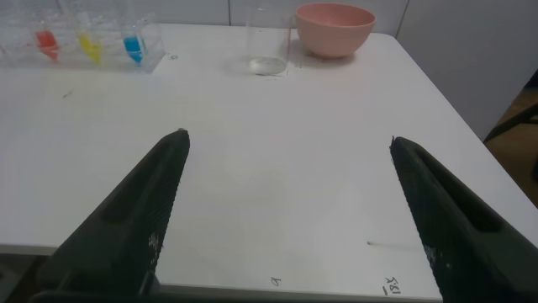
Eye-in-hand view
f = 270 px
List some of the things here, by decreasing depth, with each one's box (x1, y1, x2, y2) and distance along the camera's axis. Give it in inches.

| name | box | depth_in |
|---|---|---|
| pink bowl | [296, 3, 376, 58] | 17.9 |
| clear glass beaker | [246, 7, 291, 75] | 16.7 |

